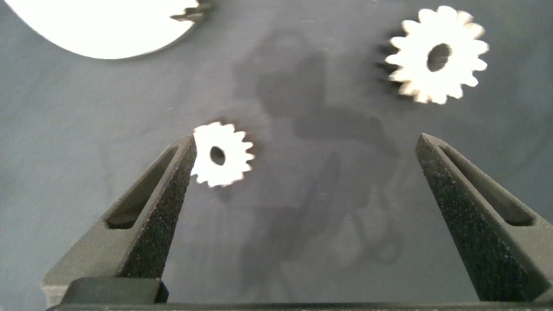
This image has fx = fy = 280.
Operator: Need to know if the surface at column 463, row 210 is further from the camera than the white round plate at column 94, row 34. Yes or no?
Robot: No
Operator: what depth is the smaller gear at column 223, row 155 at
(Unit: mm)
Robot: 188
Operator: How far is the larger gear at column 437, row 56 from where the picture was taken? (Unit: mm)
Robot: 160
